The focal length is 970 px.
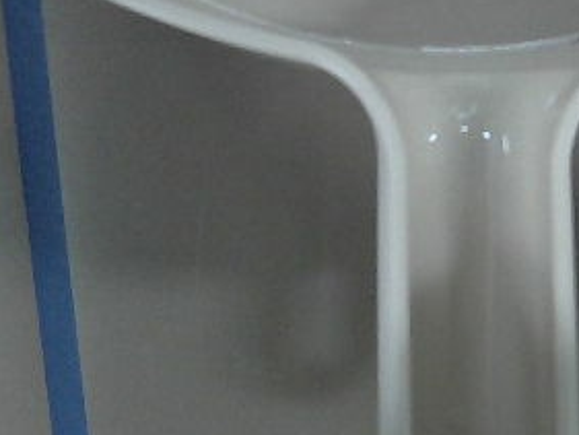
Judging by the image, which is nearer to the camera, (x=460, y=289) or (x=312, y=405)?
(x=460, y=289)

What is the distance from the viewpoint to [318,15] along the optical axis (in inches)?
8.46

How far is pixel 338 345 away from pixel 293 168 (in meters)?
0.05

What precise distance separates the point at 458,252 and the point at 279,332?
0.12 meters

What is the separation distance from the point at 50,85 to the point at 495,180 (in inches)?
5.71

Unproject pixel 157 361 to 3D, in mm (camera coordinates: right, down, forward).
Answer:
(-36, 40, 270)

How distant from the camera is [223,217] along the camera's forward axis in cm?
26.3

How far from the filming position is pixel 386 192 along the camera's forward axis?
5.96 inches

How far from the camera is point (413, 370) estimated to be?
0.493 ft

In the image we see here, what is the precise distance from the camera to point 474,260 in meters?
0.15

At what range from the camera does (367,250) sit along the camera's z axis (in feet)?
0.86

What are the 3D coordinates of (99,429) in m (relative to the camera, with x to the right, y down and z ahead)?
(-0.052, 0.059, 0.274)

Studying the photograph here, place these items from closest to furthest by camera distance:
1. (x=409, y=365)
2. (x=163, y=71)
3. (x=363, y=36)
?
1. (x=409, y=365)
2. (x=363, y=36)
3. (x=163, y=71)

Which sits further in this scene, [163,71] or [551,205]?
[163,71]

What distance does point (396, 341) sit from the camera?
0.485 feet

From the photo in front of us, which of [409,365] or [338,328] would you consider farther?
[338,328]

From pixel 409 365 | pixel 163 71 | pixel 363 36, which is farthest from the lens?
pixel 163 71

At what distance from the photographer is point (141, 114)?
261 mm

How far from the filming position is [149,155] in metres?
0.26

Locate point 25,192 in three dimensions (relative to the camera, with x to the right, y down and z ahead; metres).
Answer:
(-0.069, -0.006, 0.265)

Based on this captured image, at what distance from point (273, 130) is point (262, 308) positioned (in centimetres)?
4.8

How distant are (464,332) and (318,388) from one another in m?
0.12
